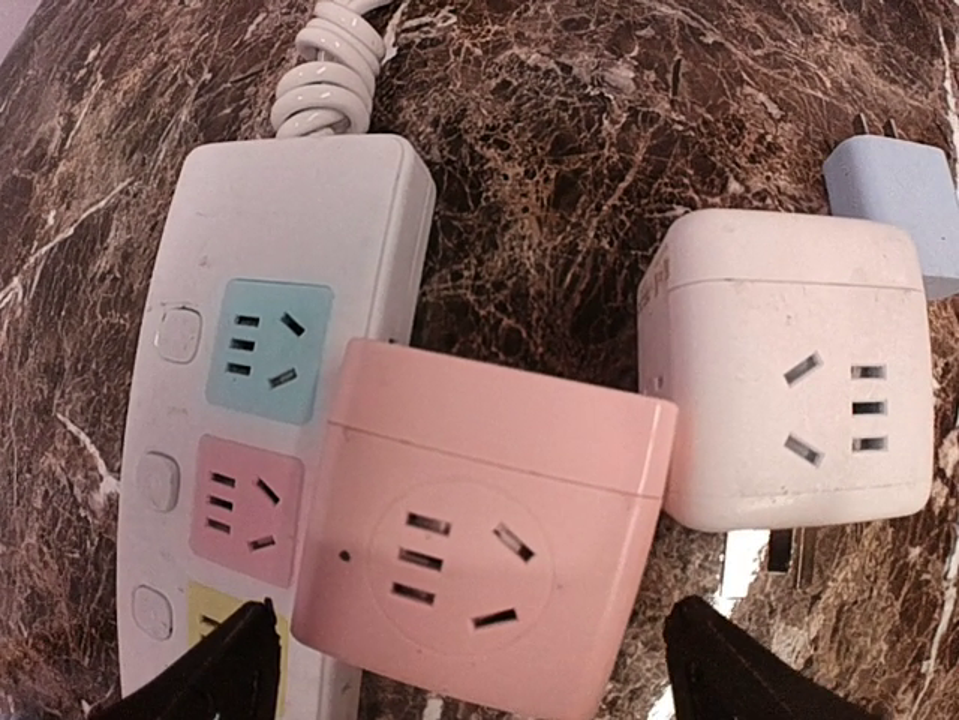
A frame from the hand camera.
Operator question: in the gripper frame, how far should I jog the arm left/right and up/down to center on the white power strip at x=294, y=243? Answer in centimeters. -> 4.7 cm to the left, 6.4 cm up
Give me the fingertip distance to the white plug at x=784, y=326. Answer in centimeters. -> 8.1 cm
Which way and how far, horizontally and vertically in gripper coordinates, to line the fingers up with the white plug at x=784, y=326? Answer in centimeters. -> 5.1 cm to the right, 6.2 cm up
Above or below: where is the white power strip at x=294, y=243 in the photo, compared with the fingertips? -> above
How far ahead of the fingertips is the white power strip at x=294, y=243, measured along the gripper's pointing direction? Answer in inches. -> 2.5 in
